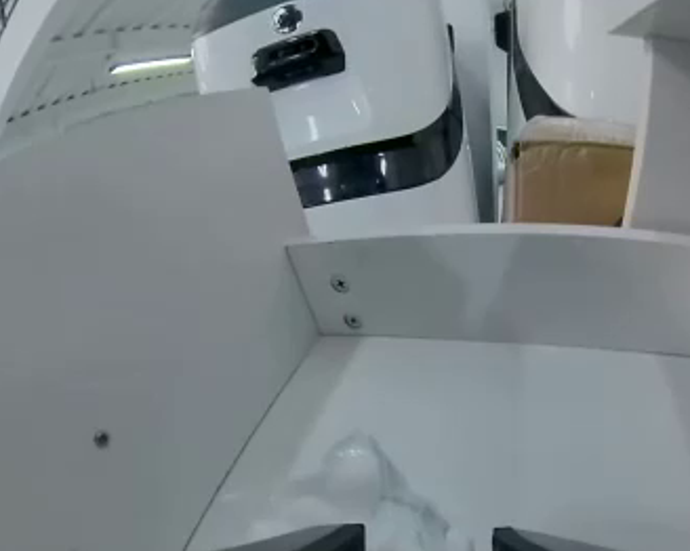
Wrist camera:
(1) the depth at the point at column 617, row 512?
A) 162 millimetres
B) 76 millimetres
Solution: B) 76 millimetres
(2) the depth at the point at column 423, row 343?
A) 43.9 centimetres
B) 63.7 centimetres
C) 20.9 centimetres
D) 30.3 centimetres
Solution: C) 20.9 centimetres
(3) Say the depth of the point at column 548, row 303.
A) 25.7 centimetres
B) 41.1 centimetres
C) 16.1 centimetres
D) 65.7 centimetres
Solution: C) 16.1 centimetres
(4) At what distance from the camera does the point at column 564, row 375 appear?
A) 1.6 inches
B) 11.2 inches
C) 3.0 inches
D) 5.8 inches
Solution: D) 5.8 inches
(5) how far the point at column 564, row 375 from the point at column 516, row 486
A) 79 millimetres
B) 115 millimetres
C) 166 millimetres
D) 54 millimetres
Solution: A) 79 millimetres
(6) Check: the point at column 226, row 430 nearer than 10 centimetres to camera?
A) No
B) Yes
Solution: A) No
